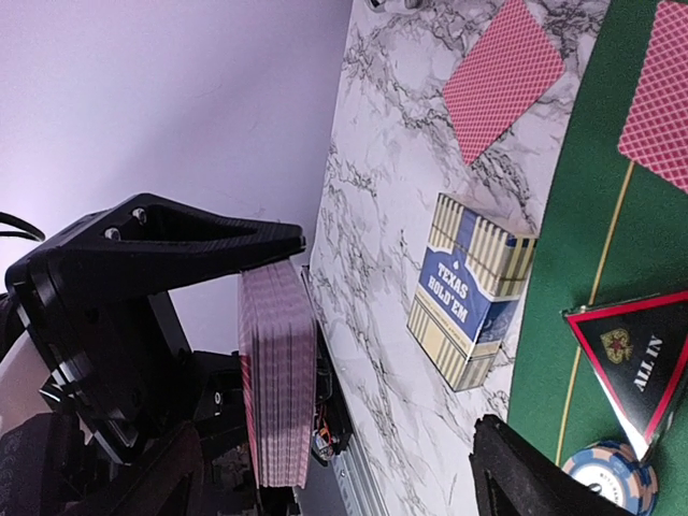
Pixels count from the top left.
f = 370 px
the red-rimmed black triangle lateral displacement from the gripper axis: right: 97 mm
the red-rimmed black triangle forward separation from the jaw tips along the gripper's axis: 8 mm
